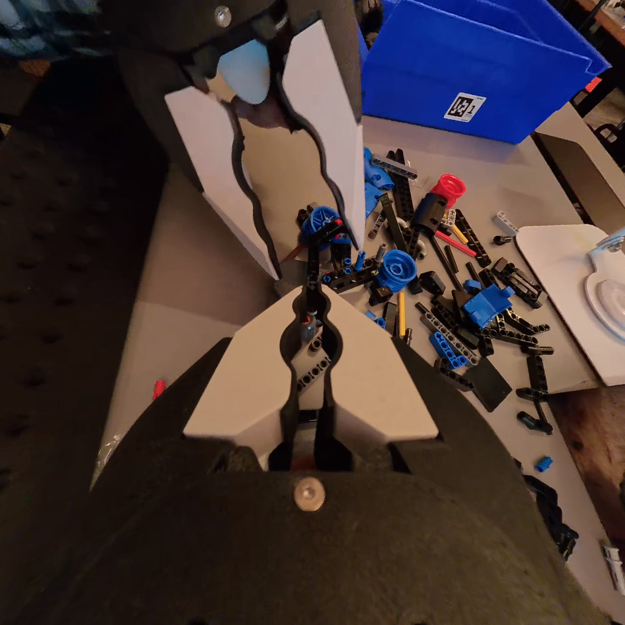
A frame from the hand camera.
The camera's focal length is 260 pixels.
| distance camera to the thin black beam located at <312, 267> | 6.4 in |
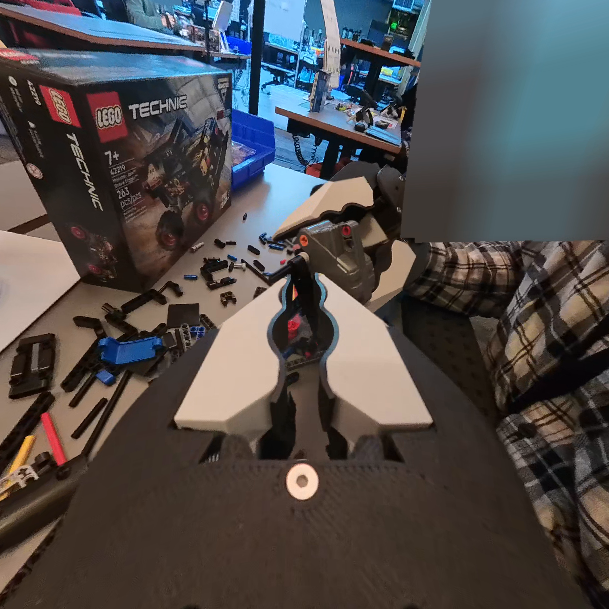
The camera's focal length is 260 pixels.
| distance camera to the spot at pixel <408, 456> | 2.2 in |
